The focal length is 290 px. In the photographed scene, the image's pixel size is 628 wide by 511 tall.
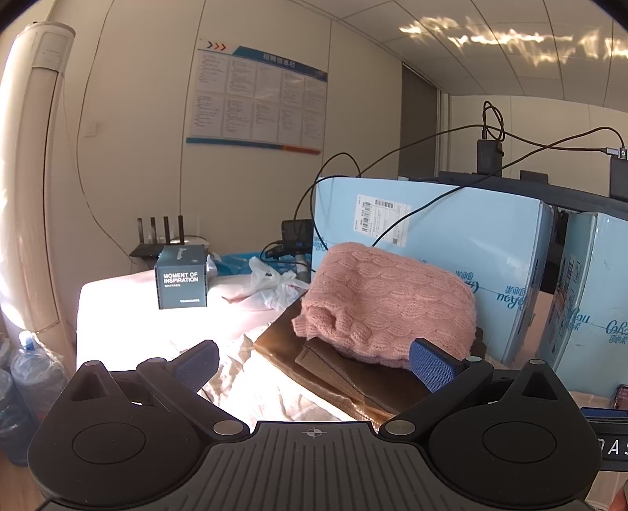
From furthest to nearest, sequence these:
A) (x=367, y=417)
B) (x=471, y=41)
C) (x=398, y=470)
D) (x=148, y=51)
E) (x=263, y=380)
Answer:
(x=471, y=41) > (x=148, y=51) > (x=263, y=380) > (x=367, y=417) > (x=398, y=470)

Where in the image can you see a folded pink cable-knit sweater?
(388, 298)

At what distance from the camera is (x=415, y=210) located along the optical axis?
438mm

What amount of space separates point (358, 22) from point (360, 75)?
0.577 metres

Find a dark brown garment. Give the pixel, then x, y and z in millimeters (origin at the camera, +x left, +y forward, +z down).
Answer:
[345,374], at (-30, 276, 101)

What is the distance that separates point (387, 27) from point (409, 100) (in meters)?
1.116

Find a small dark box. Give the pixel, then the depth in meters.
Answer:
[181, 282], 0.565 meters

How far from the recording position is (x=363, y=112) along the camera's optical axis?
8.434 feet

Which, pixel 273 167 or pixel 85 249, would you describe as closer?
pixel 85 249

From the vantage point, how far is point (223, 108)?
67.14 inches

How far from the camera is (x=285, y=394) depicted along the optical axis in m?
0.339

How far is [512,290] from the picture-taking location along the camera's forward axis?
1.128 feet

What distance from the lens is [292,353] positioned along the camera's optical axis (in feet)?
1.075

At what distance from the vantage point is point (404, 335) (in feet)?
0.956

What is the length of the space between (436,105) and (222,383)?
4424mm

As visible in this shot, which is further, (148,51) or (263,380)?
(148,51)

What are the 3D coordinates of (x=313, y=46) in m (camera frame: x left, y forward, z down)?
(0.016, 1.993, -1.930)

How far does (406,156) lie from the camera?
3.208 metres

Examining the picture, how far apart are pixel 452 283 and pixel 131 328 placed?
1.792ft

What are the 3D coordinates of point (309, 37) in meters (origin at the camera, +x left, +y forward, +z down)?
(0.049, 1.939, -2.002)

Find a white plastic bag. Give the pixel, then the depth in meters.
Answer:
[274,283], 0.651 meters
